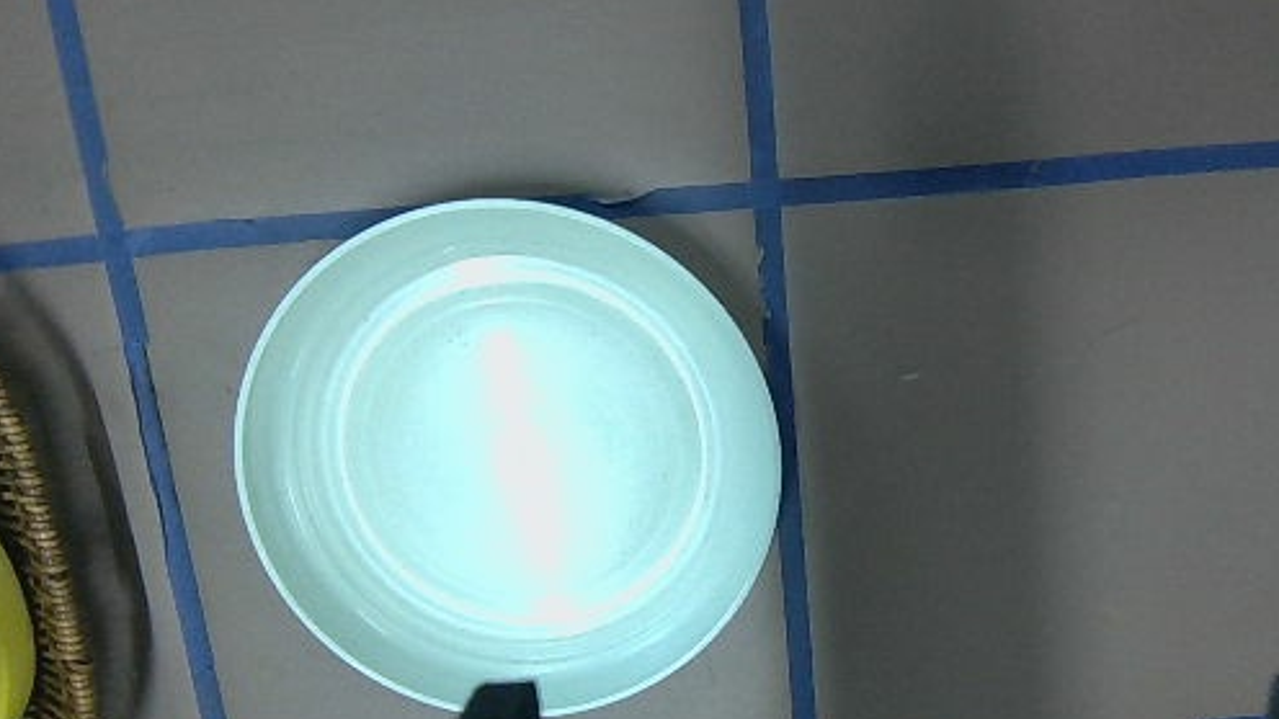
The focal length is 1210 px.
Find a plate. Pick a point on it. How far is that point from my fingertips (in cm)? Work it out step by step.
Where the fingertips would meet: at (901, 714), depth: about 15.9 cm
Plate: at (511, 470), depth: about 46.0 cm
Ahead = object depth - fingertip depth = 46.0 - 15.9 = 30.1 cm
Right of the fingertips: about -12.7 cm
Down from the fingertips: about -2.0 cm
Total distance = sqrt(ahead^2 + right^2 + down^2) = sqrt(30.1^2 + (-12.7)^2 + (-2.0)^2) = 32.7 cm
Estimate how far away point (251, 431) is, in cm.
43.7
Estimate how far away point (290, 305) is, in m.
0.424
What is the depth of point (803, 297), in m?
0.455
